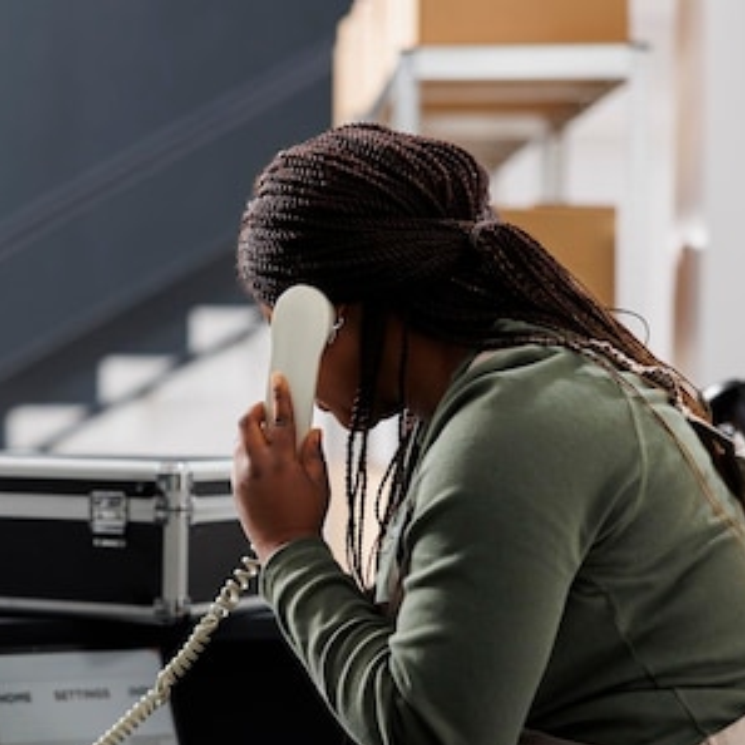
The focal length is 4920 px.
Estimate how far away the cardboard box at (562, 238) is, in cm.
755.3
